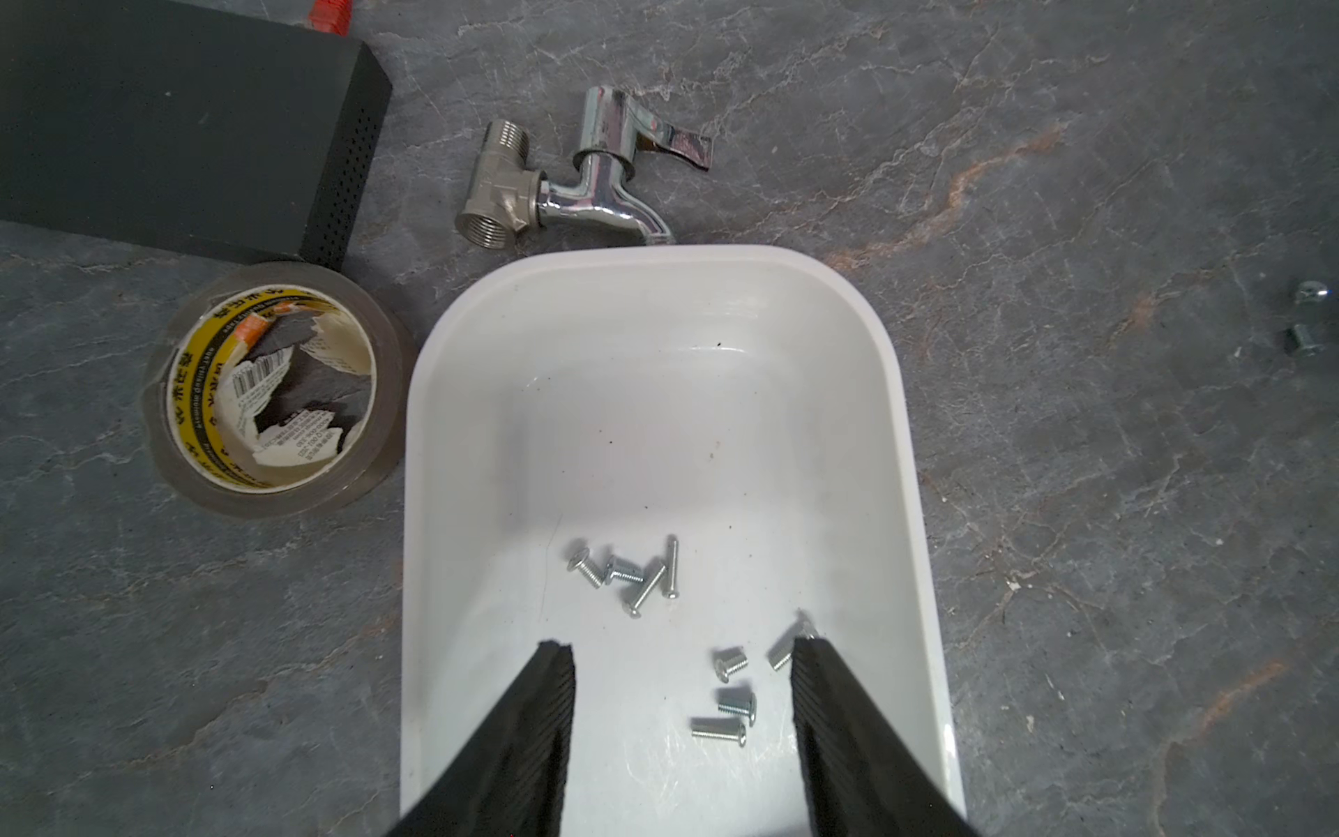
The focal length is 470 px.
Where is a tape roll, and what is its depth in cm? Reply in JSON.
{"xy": [211, 333], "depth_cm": 19.4}
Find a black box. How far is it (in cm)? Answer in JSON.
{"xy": [192, 126], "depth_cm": 19.8}
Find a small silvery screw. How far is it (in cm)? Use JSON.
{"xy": [657, 568], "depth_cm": 20.4}
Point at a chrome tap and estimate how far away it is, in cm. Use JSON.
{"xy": [513, 201], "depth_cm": 20.6}
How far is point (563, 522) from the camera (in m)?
0.204
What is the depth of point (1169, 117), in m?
0.267
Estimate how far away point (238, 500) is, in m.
0.182
